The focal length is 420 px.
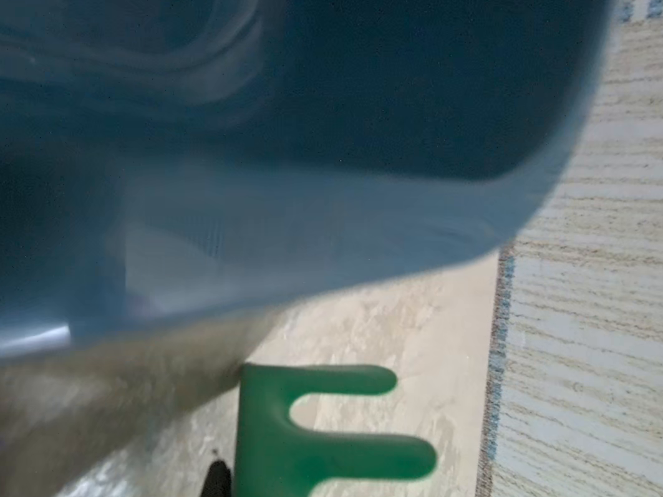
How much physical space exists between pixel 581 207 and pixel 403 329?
0.19 meters

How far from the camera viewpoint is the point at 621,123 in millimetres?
306

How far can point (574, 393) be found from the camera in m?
0.34

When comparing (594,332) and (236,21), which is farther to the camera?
(594,332)

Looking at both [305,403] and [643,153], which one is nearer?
[305,403]

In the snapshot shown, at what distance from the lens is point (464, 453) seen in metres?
0.29

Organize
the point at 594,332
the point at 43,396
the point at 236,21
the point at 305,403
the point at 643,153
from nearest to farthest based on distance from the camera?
the point at 43,396
the point at 236,21
the point at 305,403
the point at 643,153
the point at 594,332

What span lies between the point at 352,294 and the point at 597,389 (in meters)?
0.25

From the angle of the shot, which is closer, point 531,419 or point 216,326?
point 216,326

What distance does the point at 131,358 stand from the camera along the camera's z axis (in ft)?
0.30

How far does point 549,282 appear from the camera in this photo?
0.34 meters

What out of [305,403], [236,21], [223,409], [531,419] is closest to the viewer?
[236,21]

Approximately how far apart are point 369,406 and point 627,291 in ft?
0.71

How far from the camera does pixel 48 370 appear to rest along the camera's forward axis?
0.08 metres

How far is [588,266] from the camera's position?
327 mm

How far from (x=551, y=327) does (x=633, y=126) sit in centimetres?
13.1

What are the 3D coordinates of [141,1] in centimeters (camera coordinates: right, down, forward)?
(-3.9, -4.8, 8.1)

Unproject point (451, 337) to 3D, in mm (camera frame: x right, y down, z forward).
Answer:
(61, 45, 246)

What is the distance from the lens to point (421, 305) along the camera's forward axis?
20.9 cm

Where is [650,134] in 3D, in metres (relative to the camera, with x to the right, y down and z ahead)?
(0.184, -0.064, 0.300)

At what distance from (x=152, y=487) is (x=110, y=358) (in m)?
0.04

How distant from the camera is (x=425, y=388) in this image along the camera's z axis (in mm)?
228

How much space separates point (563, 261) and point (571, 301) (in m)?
0.03
